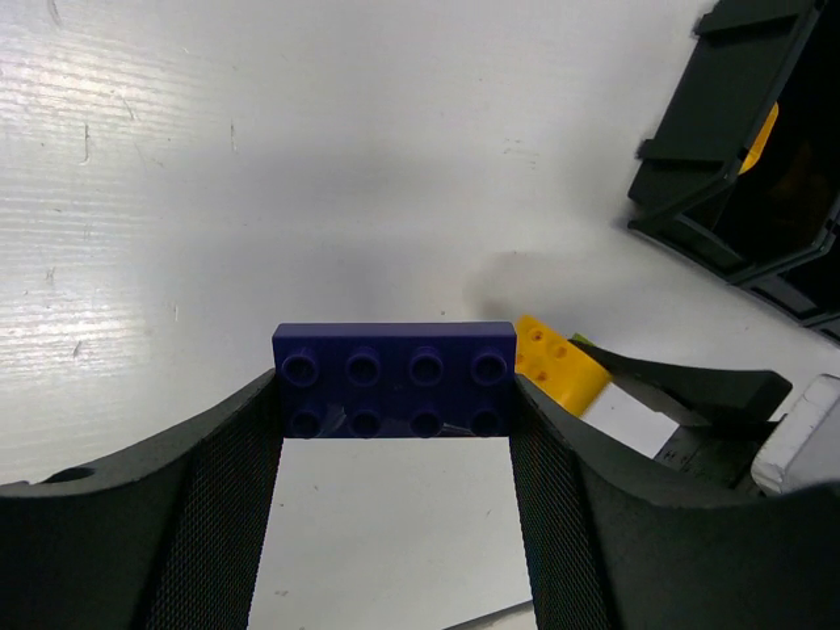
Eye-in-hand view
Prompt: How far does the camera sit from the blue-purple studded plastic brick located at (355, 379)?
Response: 12.8 cm

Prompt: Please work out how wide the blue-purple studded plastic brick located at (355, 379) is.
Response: 3.0 cm

